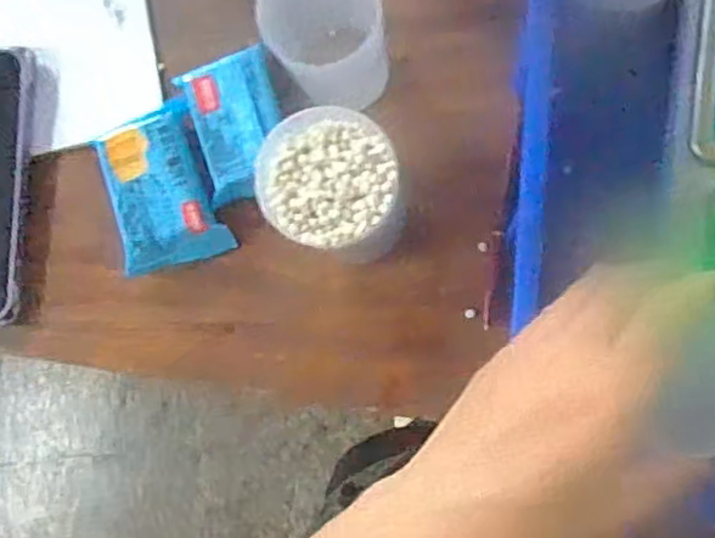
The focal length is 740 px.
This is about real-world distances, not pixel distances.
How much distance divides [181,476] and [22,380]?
0.346 m

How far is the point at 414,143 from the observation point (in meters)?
0.436

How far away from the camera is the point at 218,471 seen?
1.337m

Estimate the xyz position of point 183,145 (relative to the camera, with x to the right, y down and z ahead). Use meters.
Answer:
(-0.098, -0.069, 0.427)

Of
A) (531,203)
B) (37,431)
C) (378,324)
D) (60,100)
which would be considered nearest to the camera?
(531,203)

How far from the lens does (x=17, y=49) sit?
45.1cm

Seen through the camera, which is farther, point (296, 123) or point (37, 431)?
point (37, 431)

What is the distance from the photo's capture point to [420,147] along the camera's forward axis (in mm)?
436

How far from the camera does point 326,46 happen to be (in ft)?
1.217

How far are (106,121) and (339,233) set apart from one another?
0.193 m

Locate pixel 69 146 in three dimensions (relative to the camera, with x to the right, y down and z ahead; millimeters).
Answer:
(-169, -72, 452)

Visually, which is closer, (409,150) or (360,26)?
(360,26)

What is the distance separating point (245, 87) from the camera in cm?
42.6

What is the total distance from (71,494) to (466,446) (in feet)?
4.279

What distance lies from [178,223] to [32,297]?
0.338 ft

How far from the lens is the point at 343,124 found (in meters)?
0.340

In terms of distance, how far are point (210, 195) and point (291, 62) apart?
0.306ft

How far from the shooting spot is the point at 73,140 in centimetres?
45.2

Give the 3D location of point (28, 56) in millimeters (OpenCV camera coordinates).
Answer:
(-194, -125, 455)

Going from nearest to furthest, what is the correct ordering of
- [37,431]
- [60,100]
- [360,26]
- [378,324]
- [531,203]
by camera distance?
1. [531,203]
2. [360,26]
3. [378,324]
4. [60,100]
5. [37,431]

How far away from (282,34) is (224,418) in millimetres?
1058

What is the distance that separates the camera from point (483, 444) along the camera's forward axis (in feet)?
0.823

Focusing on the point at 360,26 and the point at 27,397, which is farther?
the point at 27,397
